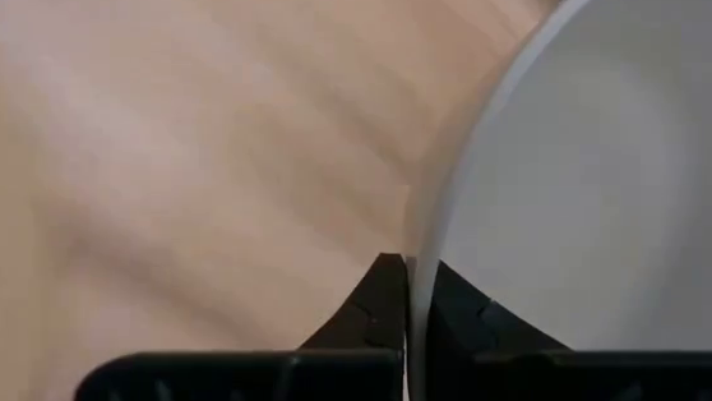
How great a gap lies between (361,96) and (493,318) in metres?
0.169

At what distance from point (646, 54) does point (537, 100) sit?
0.120 ft

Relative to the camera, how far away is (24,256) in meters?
0.198

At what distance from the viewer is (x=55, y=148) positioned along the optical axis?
0.193 metres

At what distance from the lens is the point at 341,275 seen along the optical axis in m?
0.231

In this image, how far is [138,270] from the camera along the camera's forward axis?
211mm

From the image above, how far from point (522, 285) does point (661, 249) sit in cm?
5.6

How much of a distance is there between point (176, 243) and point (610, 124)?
0.647ft

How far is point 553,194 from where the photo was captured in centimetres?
13.6

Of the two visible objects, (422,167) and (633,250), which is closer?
(633,250)

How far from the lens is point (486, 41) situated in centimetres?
22.5

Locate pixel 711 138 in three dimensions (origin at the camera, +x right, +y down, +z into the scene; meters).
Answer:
(0.121, -0.021, 0.134)

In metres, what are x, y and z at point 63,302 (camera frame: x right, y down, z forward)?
(-0.144, 0.050, 0.207)

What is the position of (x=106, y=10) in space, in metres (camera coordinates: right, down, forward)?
(-0.114, -0.087, 0.190)

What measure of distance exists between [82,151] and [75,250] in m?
0.048

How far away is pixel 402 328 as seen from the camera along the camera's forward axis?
0.215 feet

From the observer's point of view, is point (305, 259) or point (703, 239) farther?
point (305, 259)

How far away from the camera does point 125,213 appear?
0.205 m

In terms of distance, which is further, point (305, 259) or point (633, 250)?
point (305, 259)

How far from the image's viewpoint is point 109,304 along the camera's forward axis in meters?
0.212

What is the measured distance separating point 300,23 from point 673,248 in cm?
18.9
